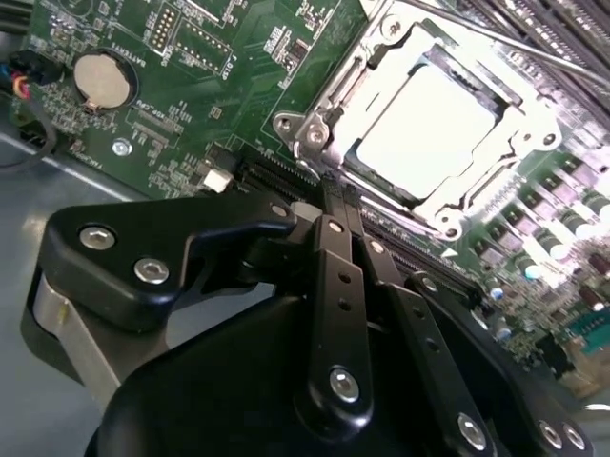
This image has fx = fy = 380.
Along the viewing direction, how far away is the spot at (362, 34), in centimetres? 13.2 centimetres
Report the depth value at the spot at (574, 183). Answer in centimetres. 16.3 centimetres
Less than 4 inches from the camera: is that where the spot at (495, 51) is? No
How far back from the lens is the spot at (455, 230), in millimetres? 180 millimetres
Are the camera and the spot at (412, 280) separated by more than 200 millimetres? No
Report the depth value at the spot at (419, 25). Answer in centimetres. 12.8 centimetres
